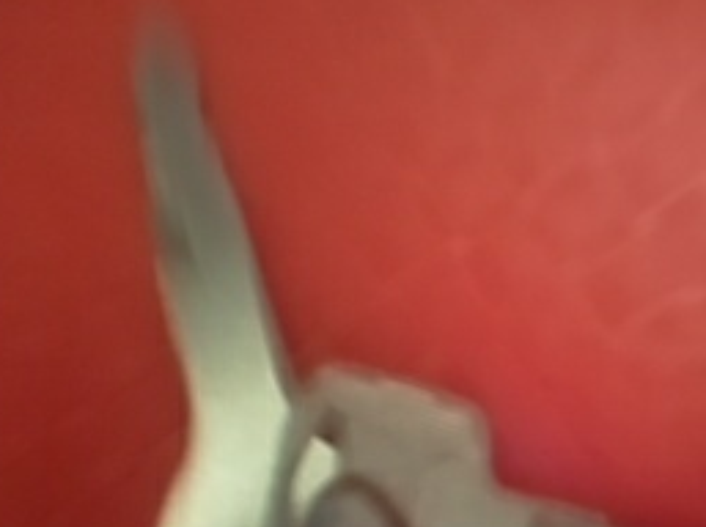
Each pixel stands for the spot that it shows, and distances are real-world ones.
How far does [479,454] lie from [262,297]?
30 mm

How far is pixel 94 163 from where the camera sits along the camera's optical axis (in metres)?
0.109

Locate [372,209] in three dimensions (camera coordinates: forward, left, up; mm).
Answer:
(101, -2, 6)

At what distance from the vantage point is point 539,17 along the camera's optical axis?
0.097m

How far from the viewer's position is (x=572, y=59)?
96 mm

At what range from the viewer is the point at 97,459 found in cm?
10.7

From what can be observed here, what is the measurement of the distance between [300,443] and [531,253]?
0.103 ft

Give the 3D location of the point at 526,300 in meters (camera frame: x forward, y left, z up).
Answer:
(0.096, -0.018, -0.004)

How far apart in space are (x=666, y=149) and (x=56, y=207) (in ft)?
0.226

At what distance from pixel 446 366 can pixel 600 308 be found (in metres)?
0.018

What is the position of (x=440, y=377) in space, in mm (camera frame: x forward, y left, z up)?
(97, -9, -12)

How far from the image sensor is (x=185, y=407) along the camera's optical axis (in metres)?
0.104

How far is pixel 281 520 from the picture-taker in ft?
0.306

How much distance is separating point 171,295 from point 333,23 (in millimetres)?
35

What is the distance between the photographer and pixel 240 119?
0.105m

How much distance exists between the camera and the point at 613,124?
95 mm

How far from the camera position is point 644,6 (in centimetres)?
9.5

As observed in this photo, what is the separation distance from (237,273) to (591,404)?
1.62 inches
